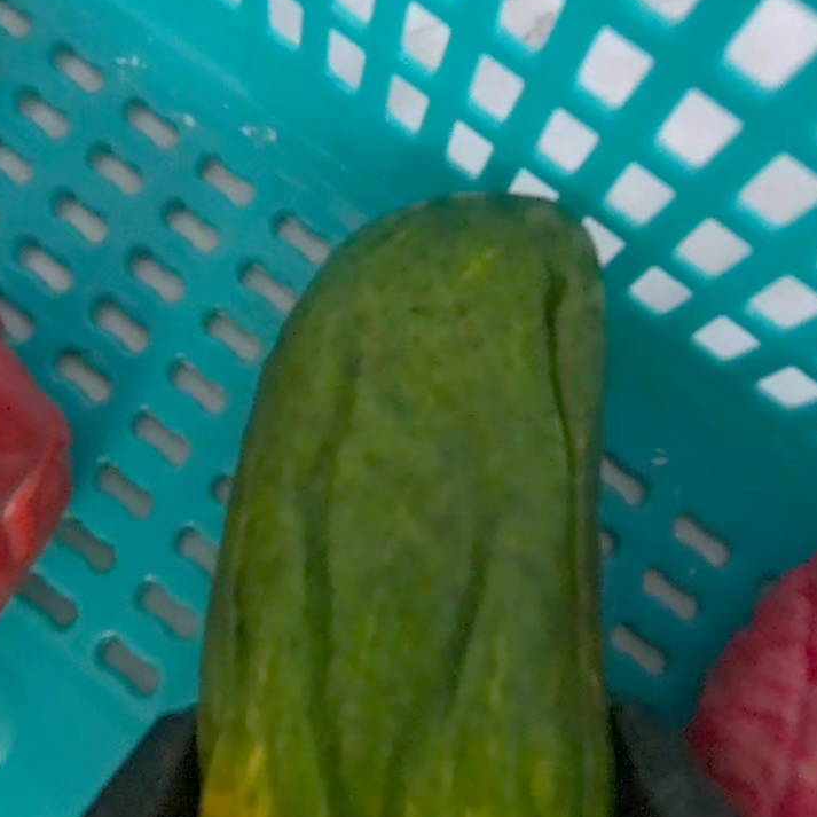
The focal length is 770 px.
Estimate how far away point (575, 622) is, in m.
0.08
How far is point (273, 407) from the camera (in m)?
0.09
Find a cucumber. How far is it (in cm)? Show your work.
Location: (409, 452)
Edge pixels: (211, 605), (599, 605)
Apparent size = 599 − 211 = 388 px
True size ≈ 4.0 cm
Distance from the camera = focal length × true size / apparent size = 770 × 4.0 / 388 = 7.9 cm
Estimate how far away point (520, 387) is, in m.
0.08
